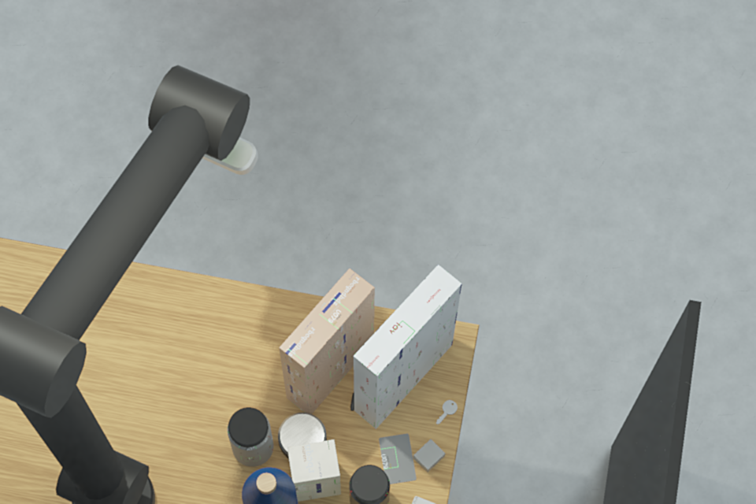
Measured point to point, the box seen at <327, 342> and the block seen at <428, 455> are one foot apart.
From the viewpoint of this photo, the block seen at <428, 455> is ten feet away.
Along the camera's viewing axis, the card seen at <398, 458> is ten feet out.
